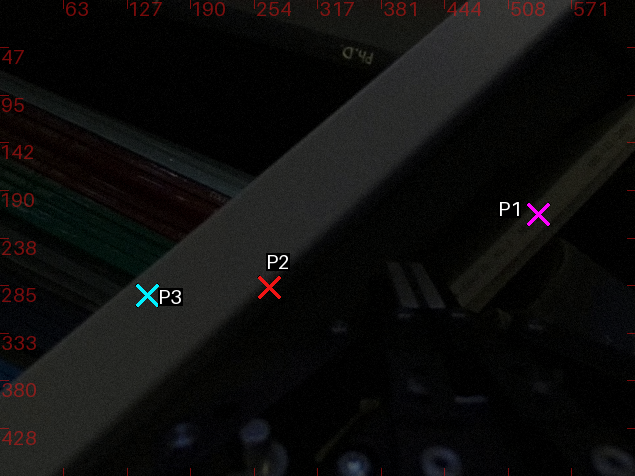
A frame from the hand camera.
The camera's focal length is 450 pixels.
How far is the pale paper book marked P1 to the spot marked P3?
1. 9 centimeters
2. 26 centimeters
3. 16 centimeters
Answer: 3
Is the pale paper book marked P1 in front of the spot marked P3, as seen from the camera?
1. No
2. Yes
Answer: 1
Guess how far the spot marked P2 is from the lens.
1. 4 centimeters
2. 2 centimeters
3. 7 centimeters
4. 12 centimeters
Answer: 4
